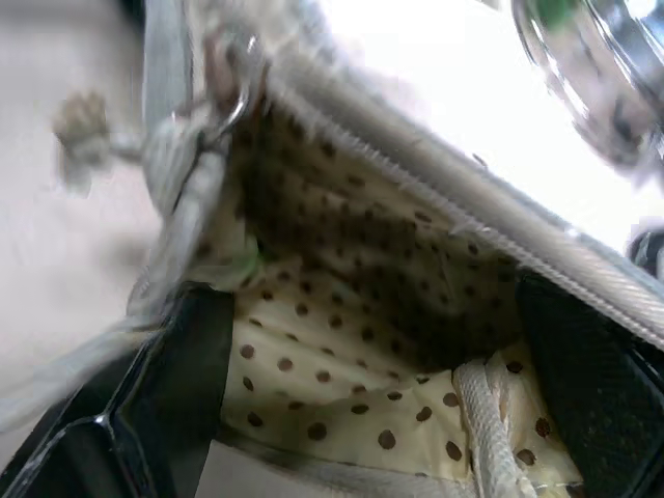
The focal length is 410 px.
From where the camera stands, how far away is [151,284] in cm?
7.2

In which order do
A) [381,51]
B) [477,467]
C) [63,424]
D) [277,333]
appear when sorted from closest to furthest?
1. [63,424]
2. [477,467]
3. [277,333]
4. [381,51]

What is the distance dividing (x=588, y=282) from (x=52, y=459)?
7.7 cm

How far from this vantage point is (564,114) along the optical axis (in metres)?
0.345

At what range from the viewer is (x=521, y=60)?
0.336 metres

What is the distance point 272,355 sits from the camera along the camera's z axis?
0.101m

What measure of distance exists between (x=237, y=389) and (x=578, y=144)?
0.356 m

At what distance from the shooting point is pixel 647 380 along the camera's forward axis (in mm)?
60

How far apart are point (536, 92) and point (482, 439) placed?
329 millimetres

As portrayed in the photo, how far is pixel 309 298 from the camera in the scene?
0.376 feet

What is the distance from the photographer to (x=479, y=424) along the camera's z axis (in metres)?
0.080

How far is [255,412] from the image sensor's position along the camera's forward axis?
0.090m

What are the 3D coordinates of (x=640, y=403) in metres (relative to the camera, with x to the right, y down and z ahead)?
(0.047, 0.023, 0.061)

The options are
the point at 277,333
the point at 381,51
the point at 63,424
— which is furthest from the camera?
the point at 381,51

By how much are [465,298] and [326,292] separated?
1.49 inches

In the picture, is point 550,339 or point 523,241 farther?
point 550,339

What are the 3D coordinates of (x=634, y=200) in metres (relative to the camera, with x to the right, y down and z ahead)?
(0.271, -0.043, 0.356)

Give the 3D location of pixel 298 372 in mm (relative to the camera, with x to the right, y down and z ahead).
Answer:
(-7, 30, 100)

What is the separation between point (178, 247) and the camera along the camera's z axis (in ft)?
0.227

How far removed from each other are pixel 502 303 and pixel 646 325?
1.72 inches

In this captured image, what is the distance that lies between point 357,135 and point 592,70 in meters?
0.373

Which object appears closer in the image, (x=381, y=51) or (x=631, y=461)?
(x=631, y=461)

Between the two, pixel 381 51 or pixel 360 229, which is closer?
pixel 360 229
